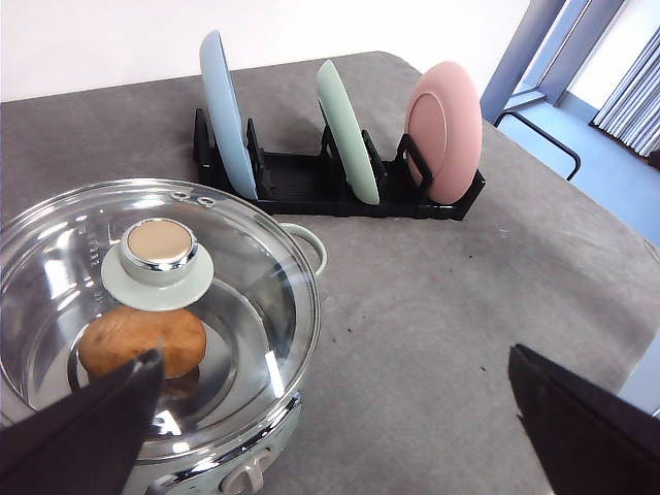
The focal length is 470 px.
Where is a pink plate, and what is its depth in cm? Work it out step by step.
Pixel: (443, 121)
Edge pixels: (443, 62), (443, 203)
Span in the image = 203 - 62 = 141 px
Physical span ~ 19.6 cm
Distance = focal length * physical span / span in the image = 470 * 19.6 / 141 = 65.3 cm
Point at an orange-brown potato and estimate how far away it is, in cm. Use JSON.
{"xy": [125, 332], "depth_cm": 35.8}
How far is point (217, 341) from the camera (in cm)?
45.8
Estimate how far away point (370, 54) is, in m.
1.121
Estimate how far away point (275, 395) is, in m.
0.325
